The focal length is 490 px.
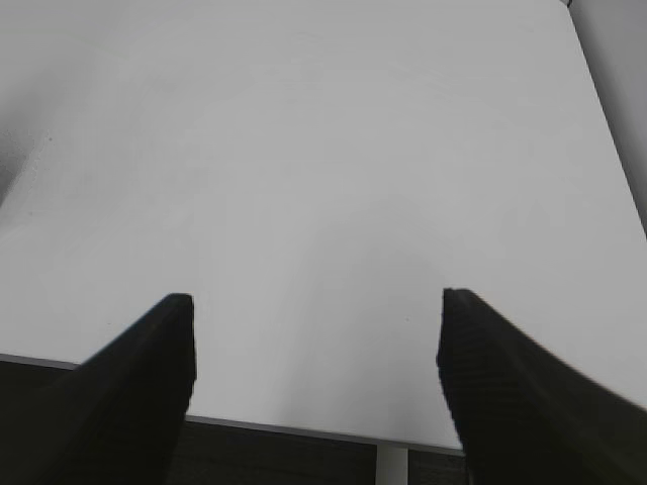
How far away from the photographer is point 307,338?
37.4cm

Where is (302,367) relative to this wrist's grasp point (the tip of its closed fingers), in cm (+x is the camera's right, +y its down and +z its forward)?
(-1.6, 7.9, 24.0)

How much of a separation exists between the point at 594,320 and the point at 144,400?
0.398m

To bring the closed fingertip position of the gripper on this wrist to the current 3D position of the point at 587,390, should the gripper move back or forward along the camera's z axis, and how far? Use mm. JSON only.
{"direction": "back", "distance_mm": 44}

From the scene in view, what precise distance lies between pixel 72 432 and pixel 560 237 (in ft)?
1.474

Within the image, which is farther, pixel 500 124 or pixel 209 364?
pixel 500 124

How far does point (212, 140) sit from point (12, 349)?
0.242 meters

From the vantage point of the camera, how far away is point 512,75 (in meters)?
0.576

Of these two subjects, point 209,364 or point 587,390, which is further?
point 209,364

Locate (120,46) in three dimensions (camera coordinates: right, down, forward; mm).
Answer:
(-230, -199, 561)

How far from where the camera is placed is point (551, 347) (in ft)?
1.255

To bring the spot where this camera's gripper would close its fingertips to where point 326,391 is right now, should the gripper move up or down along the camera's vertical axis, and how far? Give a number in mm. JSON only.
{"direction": "down", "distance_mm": 93}

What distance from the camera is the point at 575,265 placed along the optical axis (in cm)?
42.8

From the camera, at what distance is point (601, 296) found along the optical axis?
0.411 metres

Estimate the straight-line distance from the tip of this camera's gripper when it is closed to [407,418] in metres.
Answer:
0.256

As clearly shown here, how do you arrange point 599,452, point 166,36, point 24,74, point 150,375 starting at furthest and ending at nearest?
point 166,36
point 24,74
point 150,375
point 599,452

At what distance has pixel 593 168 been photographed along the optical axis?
1.632ft

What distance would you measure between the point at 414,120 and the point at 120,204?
0.985 feet

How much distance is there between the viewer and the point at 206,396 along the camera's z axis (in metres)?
0.346

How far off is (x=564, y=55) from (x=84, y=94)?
0.549m

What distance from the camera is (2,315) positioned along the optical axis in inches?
14.56

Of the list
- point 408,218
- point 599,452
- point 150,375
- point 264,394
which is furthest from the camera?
point 408,218

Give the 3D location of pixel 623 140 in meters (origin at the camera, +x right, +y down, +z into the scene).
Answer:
(0.321, -0.090, 0.541)

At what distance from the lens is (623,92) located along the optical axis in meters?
0.560

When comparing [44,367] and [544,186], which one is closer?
[44,367]

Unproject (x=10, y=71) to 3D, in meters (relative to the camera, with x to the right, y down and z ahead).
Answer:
(-0.332, -0.161, 0.526)

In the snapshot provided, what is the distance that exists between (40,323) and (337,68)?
389 millimetres
